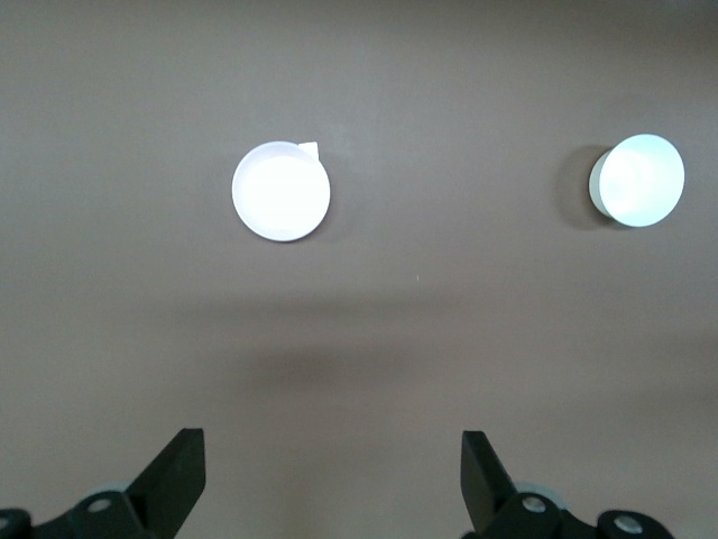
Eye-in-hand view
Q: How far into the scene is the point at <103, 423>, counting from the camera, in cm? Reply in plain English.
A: From the lens, the point at <103, 423> is about 60.1 cm away.
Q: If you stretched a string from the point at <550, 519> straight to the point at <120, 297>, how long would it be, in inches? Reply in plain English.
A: As the crow flies, the point at <550, 519> to the point at <120, 297> is 23.8 in.
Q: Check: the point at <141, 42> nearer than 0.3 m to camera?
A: no
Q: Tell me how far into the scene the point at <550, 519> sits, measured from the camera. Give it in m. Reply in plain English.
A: In this image, the depth of the point at <550, 519> is roughly 0.098 m.
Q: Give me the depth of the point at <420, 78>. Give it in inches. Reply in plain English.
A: The point at <420, 78> appears at a camera distance of 22.5 in.
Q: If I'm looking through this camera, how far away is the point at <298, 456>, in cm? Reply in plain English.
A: The point at <298, 456> has a depth from the camera of 63.2 cm.
